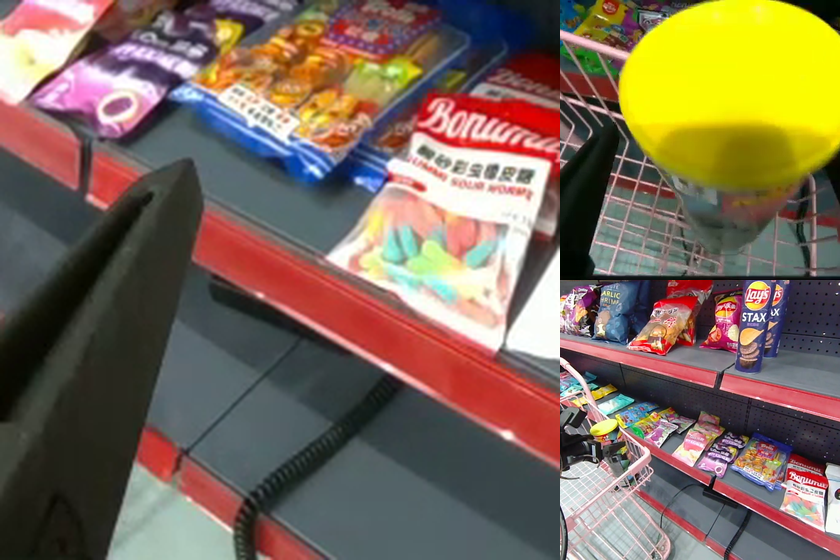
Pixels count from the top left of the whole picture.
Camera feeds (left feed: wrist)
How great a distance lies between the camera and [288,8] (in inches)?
28.07

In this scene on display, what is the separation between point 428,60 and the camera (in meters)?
0.592

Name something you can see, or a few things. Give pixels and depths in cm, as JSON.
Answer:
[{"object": "sweet packets", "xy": [448, 229], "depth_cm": 48.3}]

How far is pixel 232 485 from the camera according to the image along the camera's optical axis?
2.880ft

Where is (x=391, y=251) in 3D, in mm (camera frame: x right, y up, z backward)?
(70, 17, -493)

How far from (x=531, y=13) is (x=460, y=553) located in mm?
503

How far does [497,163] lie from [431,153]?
49 mm

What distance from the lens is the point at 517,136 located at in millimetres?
484

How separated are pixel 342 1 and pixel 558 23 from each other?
179mm

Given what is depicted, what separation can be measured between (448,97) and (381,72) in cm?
6.8

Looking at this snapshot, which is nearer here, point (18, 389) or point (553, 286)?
point (18, 389)

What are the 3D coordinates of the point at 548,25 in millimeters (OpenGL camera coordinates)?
(218, 207, -621)

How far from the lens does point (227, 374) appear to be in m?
0.958

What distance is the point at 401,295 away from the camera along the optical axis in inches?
18.71

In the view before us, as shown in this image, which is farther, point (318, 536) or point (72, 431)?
point (318, 536)

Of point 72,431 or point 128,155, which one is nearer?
point 72,431

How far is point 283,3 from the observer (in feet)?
2.359

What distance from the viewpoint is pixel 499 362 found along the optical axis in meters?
0.442
